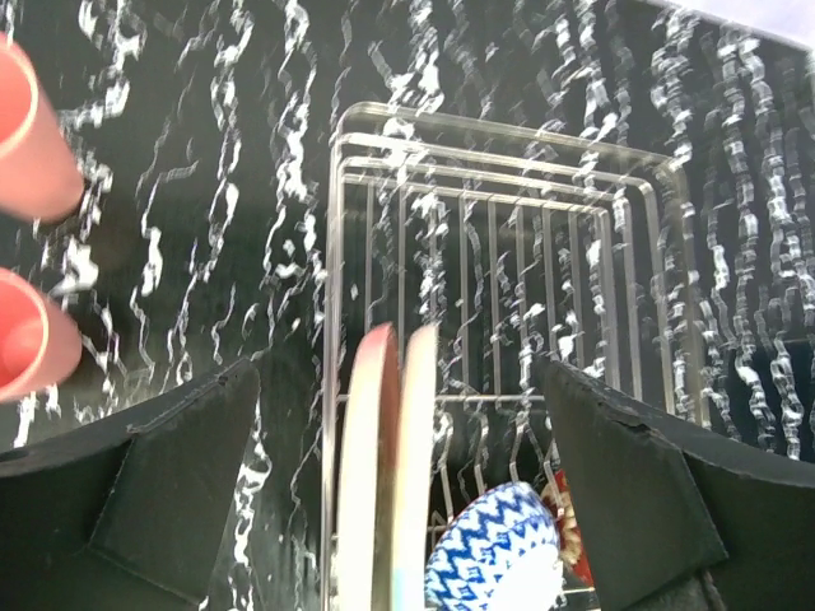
Prompt: For alignment with the gripper, which side of the frame should the blue-white patterned bowl seen at (493,560) be shifted toward?
a. right
b. left
Response: b

Prompt: As seen in the picture, which way should the gripper move horizontally to make room between itself and the pink cup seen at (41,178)?
a. left
b. right
Response: b

Prompt: What vertical direction in the picture is the blue-white patterned bowl seen at (493,560) from the pink cup, up or down?
a. up
b. down
Response: b

